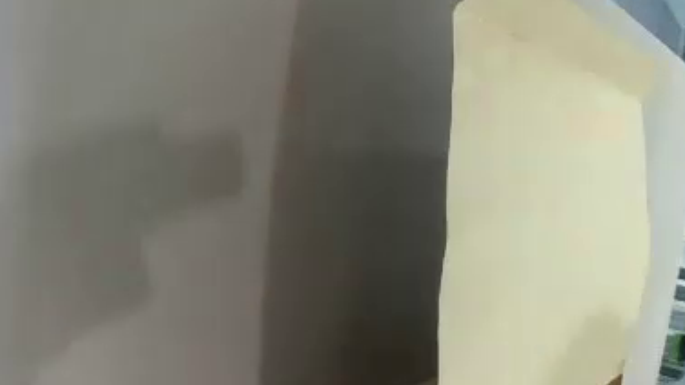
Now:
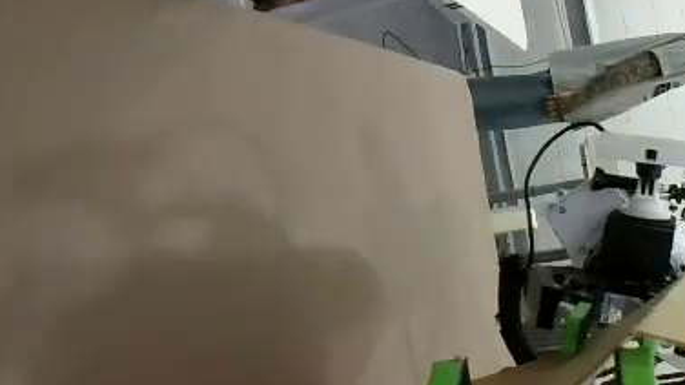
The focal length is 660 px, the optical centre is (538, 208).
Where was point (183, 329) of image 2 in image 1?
[430, 237]
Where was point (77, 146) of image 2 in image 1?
[399, 37]
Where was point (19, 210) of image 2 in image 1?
[333, 78]
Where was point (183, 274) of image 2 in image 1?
hidden
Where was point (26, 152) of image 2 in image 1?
[355, 26]
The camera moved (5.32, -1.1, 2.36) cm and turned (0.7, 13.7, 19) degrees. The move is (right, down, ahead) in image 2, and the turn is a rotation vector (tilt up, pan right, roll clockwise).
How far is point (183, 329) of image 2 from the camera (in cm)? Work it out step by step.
Same point in image 1: (430, 237)
Lens distortion: too large to triangulate
Depth ≈ 29.7 cm
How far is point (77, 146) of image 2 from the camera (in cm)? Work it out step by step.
Same point in image 1: (399, 37)
Lens distortion: too large to triangulate
Depth ≈ 24.1 cm
